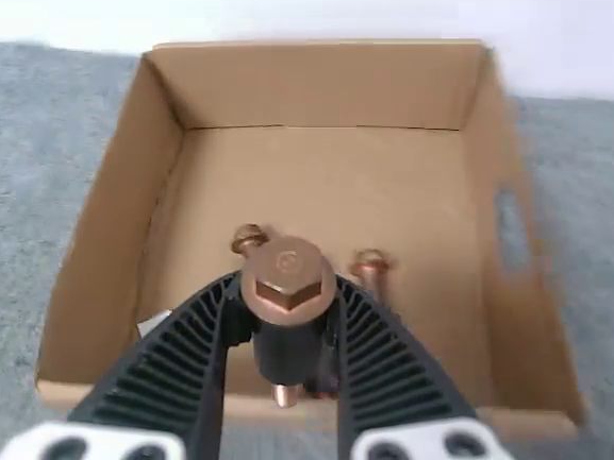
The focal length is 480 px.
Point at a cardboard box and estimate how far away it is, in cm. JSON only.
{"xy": [349, 147], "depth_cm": 31.5}
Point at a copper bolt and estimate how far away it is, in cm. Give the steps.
Pixel: (370, 266)
Edge pixels: (352, 273), (385, 276)
Span in pixels = sqrt((385 - 352)^2 + (276 - 273)^2) = 33 px
Physical span ≈ 1.8 cm
Distance from the camera = focal length * physical span / span in pixels = 480 * 1.8 / 33 = 26.2 cm
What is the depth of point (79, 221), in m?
0.21
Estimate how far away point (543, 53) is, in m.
0.31
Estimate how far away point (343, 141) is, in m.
0.32
